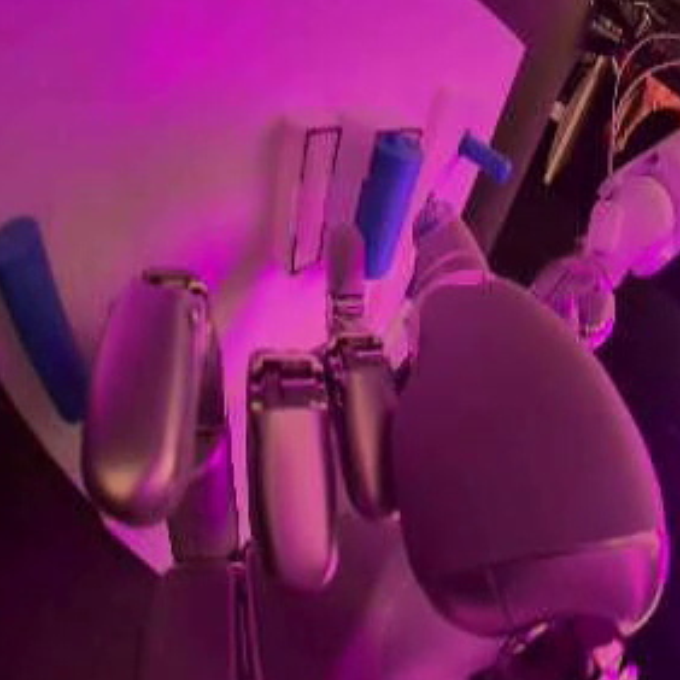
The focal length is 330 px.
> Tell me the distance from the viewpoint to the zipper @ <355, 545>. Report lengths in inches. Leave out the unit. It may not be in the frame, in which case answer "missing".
missing
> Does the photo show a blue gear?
Nope
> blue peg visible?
Yep
